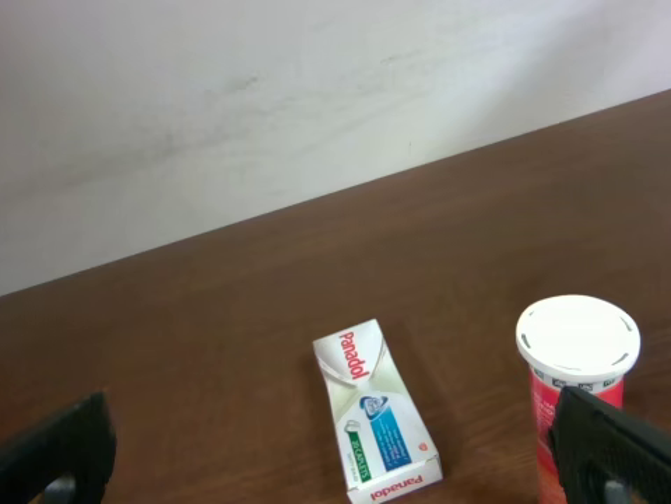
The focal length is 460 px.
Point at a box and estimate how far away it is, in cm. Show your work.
Position in the image: (386, 447)
Opposite edges: (335, 426), (410, 399)
Size in pixels = √((410 - 335)² + (426 - 399)²) = 80 px
Actual size ≈ 4.7 cm
Distance = focal length × actual size / size in pixels = 460 × 4.7 / 80 = 27.0 cm
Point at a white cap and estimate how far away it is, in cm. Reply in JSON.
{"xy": [576, 331], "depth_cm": 14.3}
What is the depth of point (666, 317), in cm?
30.0
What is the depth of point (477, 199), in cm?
50.2
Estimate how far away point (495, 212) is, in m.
0.469
